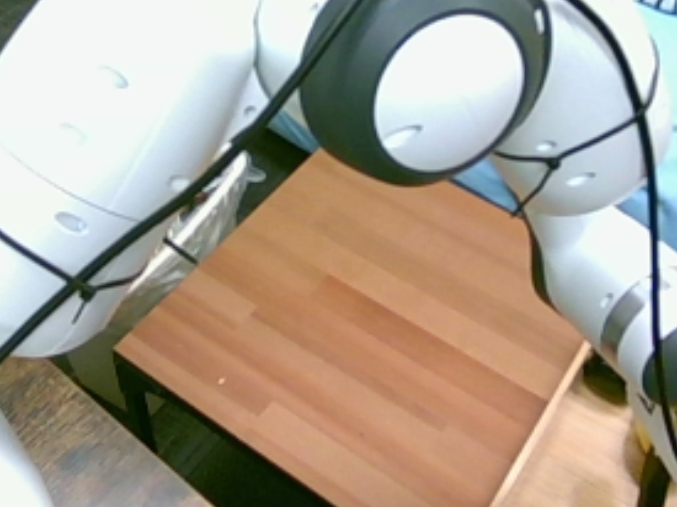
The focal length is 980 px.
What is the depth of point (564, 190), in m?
0.540
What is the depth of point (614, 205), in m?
0.548
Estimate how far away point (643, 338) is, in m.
0.679
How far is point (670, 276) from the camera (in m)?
0.692
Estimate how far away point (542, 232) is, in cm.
72.1
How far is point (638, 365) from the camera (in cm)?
68.5
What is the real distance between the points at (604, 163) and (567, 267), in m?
0.240
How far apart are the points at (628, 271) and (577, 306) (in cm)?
4.8
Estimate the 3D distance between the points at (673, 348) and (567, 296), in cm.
9.7
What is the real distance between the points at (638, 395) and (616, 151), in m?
0.467
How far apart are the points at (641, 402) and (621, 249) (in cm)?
24.0
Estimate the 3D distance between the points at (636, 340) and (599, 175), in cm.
21.1
